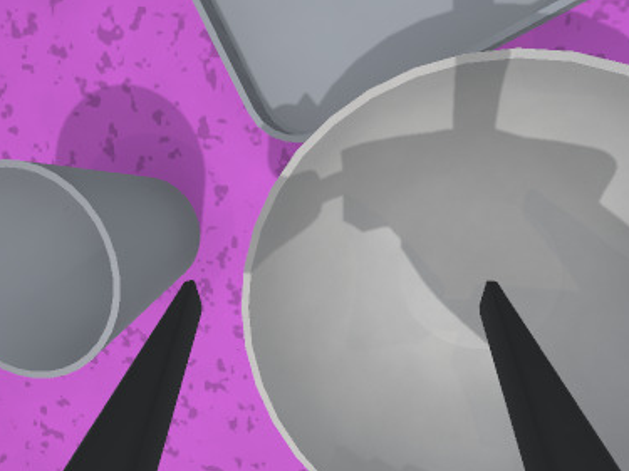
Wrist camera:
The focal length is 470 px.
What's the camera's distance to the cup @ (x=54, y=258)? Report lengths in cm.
25.4 cm

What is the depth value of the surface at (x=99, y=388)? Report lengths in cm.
31.1 cm

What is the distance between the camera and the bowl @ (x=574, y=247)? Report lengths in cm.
22.0 cm

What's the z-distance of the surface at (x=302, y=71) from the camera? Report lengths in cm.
23.8 cm

